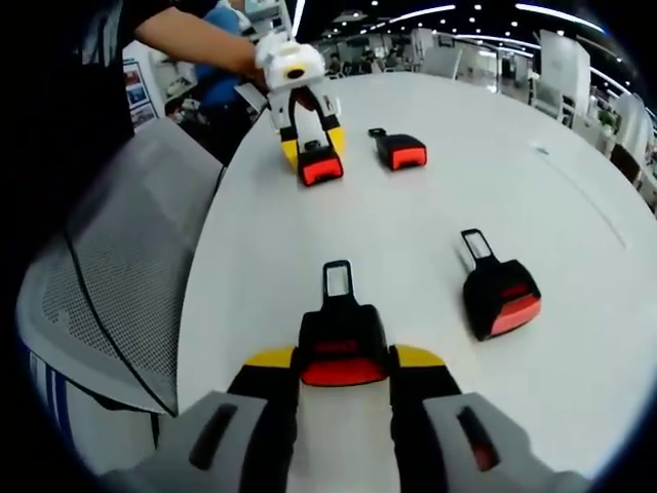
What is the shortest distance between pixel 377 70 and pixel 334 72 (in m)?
1.085

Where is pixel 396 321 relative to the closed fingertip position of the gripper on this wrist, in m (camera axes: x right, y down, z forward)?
(0.036, -0.015, 0.009)

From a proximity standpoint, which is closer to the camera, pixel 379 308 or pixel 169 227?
pixel 379 308

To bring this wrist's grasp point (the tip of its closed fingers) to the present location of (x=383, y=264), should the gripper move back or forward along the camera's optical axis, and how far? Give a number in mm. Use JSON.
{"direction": "forward", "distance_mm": 40}

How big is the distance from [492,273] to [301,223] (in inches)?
6.90

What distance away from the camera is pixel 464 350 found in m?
0.111

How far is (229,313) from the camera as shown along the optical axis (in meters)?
0.162

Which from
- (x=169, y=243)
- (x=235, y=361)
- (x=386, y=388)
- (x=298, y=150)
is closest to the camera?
(x=386, y=388)

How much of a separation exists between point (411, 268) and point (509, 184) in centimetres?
19.3

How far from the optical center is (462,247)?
0.160m

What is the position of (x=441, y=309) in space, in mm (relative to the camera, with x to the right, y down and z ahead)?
(72, 40, 132)

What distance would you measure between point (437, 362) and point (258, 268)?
0.534 ft

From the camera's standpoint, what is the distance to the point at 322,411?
105mm

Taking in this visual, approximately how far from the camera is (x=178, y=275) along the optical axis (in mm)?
213

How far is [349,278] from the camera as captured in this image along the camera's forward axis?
160mm

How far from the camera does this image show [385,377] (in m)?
0.102

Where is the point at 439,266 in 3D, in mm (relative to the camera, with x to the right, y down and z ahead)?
(80, 12, 154)

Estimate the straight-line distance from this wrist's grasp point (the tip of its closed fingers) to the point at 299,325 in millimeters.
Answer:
38

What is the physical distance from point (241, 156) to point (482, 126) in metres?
0.524

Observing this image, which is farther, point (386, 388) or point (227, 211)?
point (227, 211)

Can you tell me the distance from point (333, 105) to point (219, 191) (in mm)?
227

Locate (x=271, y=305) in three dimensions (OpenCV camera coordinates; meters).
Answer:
(-0.051, 0.043, 0.161)

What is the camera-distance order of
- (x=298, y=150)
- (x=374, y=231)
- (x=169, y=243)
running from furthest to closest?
(x=298, y=150)
(x=169, y=243)
(x=374, y=231)

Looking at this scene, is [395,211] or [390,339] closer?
[390,339]

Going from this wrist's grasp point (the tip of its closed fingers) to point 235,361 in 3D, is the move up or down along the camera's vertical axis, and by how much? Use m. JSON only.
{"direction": "down", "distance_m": 0.021}

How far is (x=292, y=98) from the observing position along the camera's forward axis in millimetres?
251

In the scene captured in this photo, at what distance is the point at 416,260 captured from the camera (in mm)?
162
